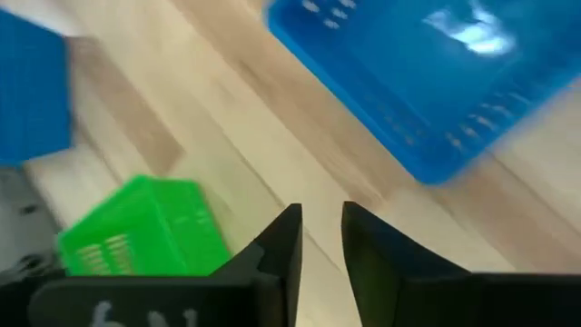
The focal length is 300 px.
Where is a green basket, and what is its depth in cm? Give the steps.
Location: (148, 235)
Opposite edges: (74, 225), (215, 226)
Span in pixels = √((215 − 74)² + (226 − 225)²) = 141 px
Physical span ≈ 12.5 cm
Depth = focal length × physical span ÷ span in pixels = 300 × 12.5 ÷ 141 = 26.6 cm
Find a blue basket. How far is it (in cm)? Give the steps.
Location: (34, 122)
Opposite edges: (35, 25), (35, 156)
Span in pixels = 156 − 25 = 131 px
Physical span ≈ 13.4 cm
Depth = focal length × physical span ÷ span in pixels = 300 × 13.4 ÷ 131 = 30.7 cm
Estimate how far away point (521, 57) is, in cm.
15.5
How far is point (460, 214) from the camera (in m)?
0.176
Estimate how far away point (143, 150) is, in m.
0.297
